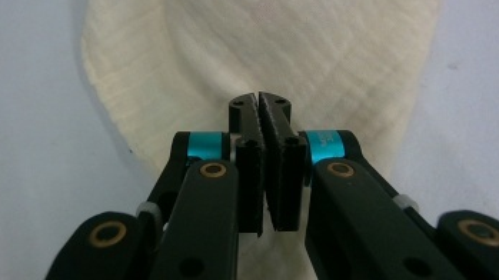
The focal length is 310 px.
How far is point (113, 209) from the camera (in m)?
0.106
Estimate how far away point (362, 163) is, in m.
0.071
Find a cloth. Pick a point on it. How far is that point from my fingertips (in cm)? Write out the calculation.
Where the fingertips would meet: pixel (248, 126), depth ≈ 11.2 cm
Cloth: pixel (295, 19), depth ≈ 12.1 cm
Ahead = object depth - fingertip depth = 12.1 - 11.2 = 0.9 cm
Right of the fingertips ≈ 1.9 cm
Down from the fingertips ≈ -4.1 cm
Straight-line distance = sqrt(ahead^2 + right^2 + down^2) = sqrt(0.9^2 + 1.9^2 + (-4.1)^2) = 4.6 cm
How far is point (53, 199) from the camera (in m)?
0.108
